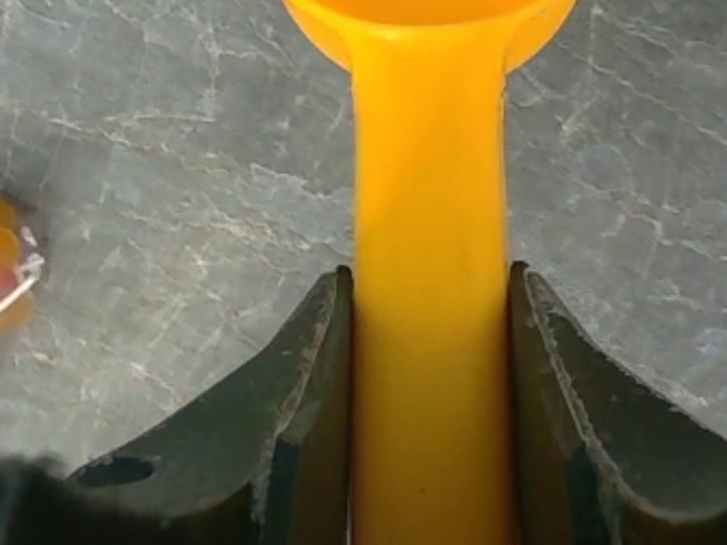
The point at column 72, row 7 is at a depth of 30.8 cm.
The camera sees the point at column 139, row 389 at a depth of 36.7 cm.
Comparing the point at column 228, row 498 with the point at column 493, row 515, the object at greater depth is the point at column 493, row 515.
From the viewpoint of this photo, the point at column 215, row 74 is 32.1 cm away.
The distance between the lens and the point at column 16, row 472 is 3.7 cm.
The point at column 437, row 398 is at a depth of 12.5 cm.
